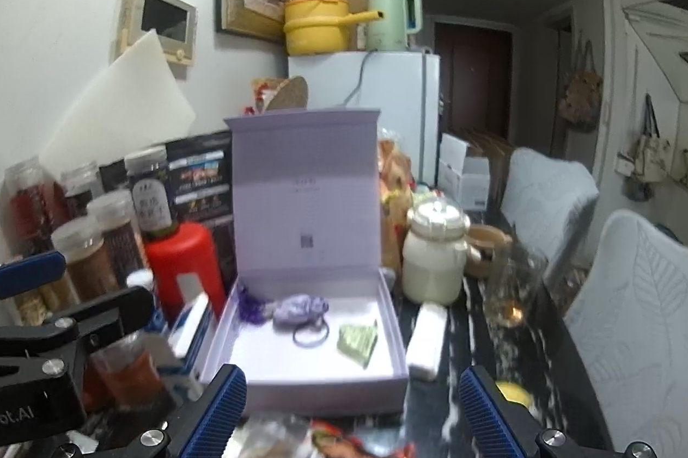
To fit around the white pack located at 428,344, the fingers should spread 49 mm.
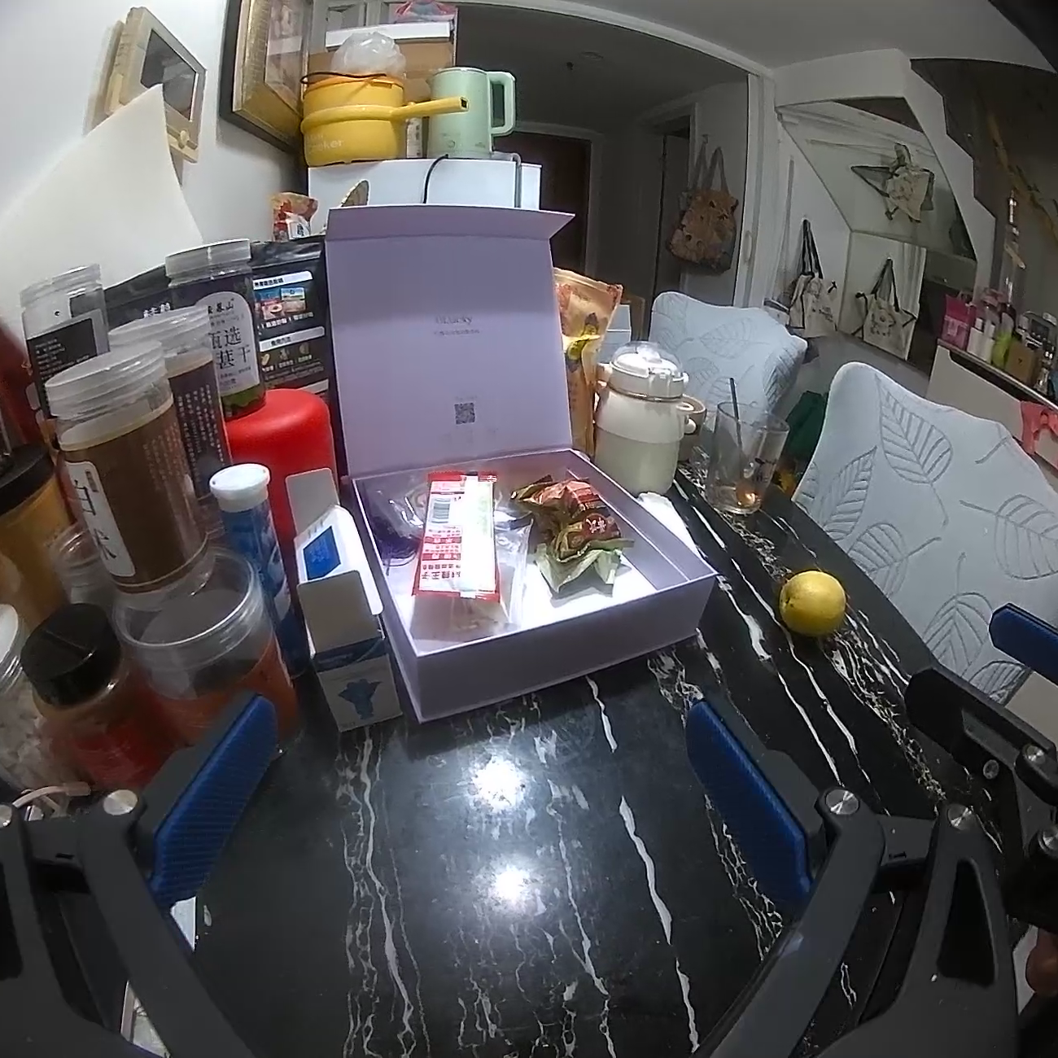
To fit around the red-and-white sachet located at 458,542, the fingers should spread 52 mm.
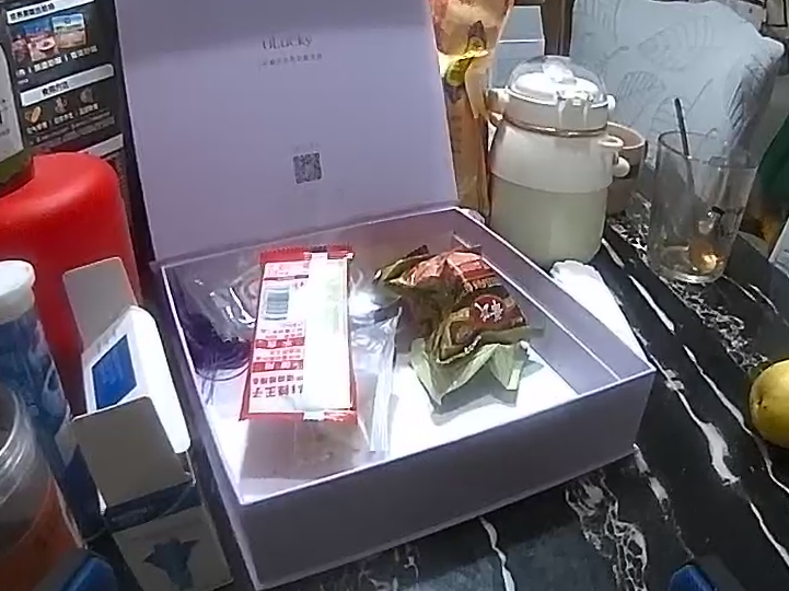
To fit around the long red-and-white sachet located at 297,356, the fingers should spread 54 mm.
